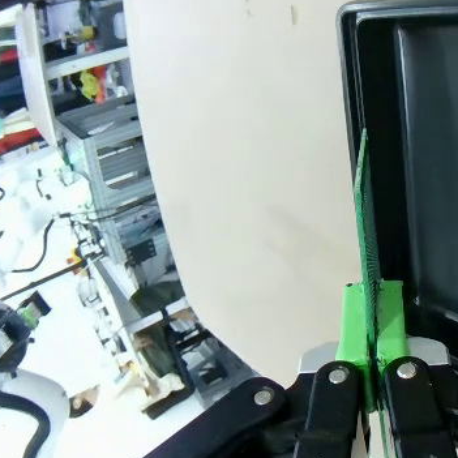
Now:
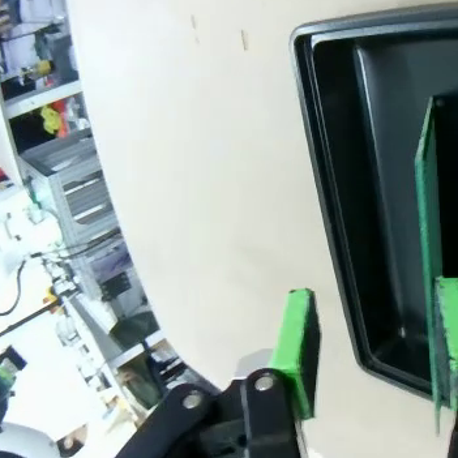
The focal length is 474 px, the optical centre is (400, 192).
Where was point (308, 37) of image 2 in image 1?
[354, 14]
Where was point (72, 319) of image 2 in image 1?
[94, 281]
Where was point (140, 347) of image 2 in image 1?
[159, 315]
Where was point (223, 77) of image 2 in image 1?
[270, 49]
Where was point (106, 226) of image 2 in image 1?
[137, 193]
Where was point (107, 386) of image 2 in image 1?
[122, 350]
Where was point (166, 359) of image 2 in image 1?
[183, 330]
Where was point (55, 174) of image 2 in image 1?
[90, 137]
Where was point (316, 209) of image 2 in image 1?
[347, 178]
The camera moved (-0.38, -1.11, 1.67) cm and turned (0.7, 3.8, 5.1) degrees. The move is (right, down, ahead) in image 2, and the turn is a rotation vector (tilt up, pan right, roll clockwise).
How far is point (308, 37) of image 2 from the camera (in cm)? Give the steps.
In image 1: (354, 14)
Lens distortion: too large to triangulate
Depth: about 18.6 cm
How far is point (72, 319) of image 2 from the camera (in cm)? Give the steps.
In image 1: (94, 281)
Lens distortion: too large to triangulate
Depth: about 184.9 cm
